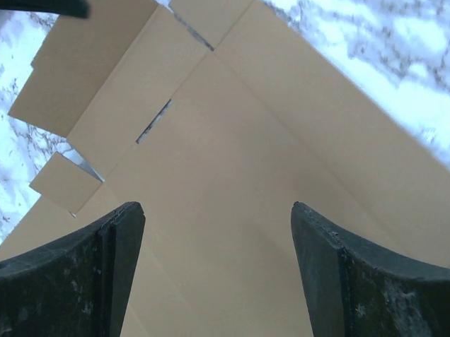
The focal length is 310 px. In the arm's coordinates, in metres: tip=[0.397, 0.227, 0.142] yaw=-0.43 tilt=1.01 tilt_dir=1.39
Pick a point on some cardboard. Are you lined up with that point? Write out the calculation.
Cardboard: at (269, 136)
Spot straight below the gripper: (275, 203)
Error right in the picture ≈ -0.003 m
Error up in the picture ≈ 0.058 m
Picture right, in the arm's axes = (cos(yaw), sin(yaw)) = (cos(-0.43), sin(-0.43)) = (0.909, -0.417)
Picture up, in the arm's axes = (-sin(yaw), cos(yaw)) = (0.417, 0.909)
Move = error right × picture right + error up × picture up = -0.003 × (0.909, -0.417) + 0.058 × (0.417, 0.909) = (0.021, 0.054) m
Target = tip + move = (0.397, 0.227) + (0.021, 0.054) = (0.418, 0.281) m
Length of the move = √(0.021² + 0.054²) = 0.058 m
Lined up (within 0.02 m)? 0.058 ≥ 0.02, so no
